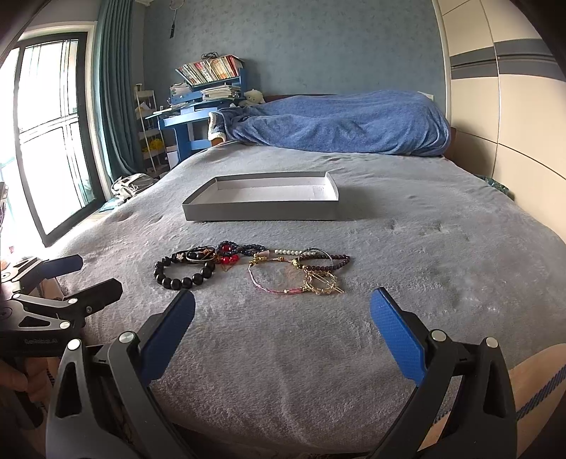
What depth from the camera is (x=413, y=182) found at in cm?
56.0

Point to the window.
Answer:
[50, 134]

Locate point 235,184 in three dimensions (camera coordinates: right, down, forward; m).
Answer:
(-0.118, -0.123, 0.553)

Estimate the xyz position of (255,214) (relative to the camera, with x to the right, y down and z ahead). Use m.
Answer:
(-0.043, -0.031, 0.383)

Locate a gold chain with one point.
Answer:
[322,284]

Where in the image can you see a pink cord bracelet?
[272, 290]

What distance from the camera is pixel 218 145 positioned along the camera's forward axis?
1045mm

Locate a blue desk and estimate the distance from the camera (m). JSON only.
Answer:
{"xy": [191, 120], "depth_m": 1.542}

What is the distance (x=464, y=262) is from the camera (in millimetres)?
236

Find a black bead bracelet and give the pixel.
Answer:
(177, 282)

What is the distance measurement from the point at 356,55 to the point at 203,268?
81.76 inches

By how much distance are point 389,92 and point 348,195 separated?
45.26 inches

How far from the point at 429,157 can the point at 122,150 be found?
2440mm

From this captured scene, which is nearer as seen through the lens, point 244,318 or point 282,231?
point 244,318

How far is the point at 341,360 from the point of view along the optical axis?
0.514 feet

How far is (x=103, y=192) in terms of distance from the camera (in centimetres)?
164.4

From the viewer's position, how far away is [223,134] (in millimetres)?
1154

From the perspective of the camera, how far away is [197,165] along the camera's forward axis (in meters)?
0.80

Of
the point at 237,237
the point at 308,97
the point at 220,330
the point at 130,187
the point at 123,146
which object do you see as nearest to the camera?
the point at 220,330

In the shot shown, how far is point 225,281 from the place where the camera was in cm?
25.6

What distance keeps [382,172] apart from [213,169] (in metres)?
0.61
